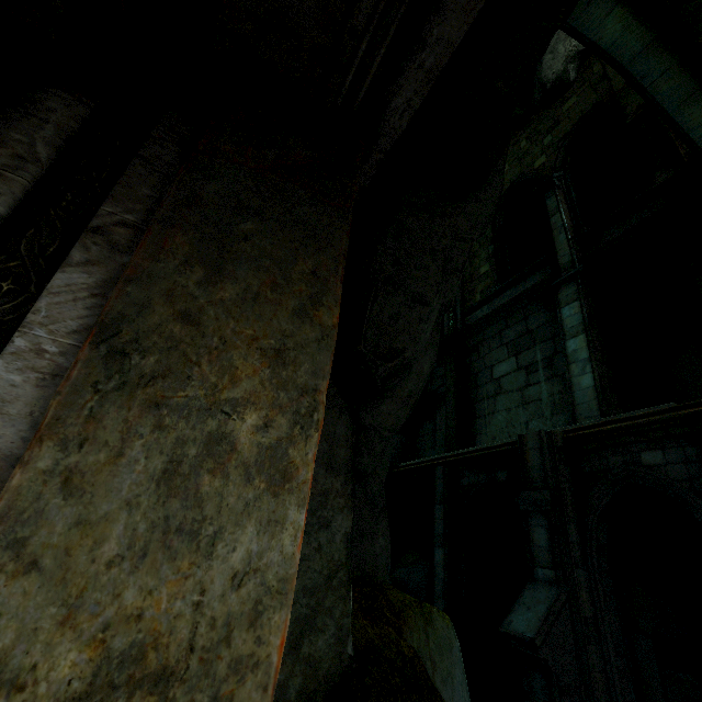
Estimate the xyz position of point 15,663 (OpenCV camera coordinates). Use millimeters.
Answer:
(-559, 521, 585)

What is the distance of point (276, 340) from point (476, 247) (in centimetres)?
1711

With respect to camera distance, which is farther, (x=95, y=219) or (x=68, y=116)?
(x=68, y=116)

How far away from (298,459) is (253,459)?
12 cm

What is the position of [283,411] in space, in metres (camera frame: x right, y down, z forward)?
(-0.18, 0.16, 0.95)

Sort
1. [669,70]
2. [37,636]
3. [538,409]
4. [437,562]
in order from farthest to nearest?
[538,409]
[437,562]
[669,70]
[37,636]

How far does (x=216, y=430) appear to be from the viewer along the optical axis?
857mm

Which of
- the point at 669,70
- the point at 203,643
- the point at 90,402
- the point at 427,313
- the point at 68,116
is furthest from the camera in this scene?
the point at 669,70

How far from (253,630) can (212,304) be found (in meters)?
0.78

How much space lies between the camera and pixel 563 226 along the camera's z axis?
11.5 meters

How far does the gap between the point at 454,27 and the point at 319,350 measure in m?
1.41

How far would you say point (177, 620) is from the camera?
2.28ft

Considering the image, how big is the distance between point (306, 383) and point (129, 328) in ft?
1.53

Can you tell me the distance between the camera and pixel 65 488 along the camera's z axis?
27.3 inches

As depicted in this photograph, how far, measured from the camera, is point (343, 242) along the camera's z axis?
130cm

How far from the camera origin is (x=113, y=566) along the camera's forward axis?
0.68 meters

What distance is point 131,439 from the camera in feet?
2.53

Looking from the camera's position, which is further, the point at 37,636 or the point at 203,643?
the point at 203,643

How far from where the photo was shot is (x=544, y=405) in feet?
34.4

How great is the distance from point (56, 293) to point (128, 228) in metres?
0.32

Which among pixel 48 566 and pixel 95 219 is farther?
pixel 95 219

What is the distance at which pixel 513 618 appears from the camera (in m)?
5.66

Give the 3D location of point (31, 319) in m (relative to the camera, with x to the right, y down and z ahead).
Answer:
(-0.88, -0.09, 0.97)
